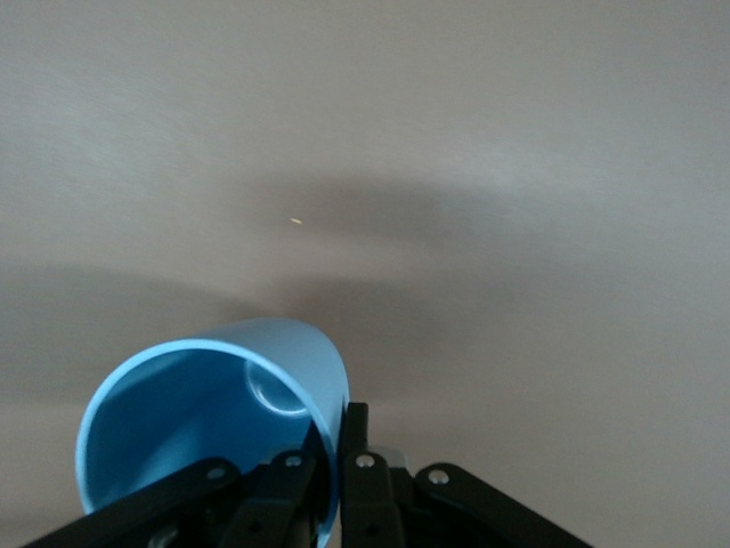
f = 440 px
Q: In the actual world, the spot at pixel (128, 158) is how far from the spot at pixel (229, 103) (centimeters)?
A: 5.9 centimeters
Q: What is the depth value of the spot at pixel (128, 158) (centimeters)?
A: 22.5 centimeters
Q: how far away is the spot at pixel (519, 247) from the spot at pixel (200, 347)
(Unit: centimeters)
A: 22.2 centimeters
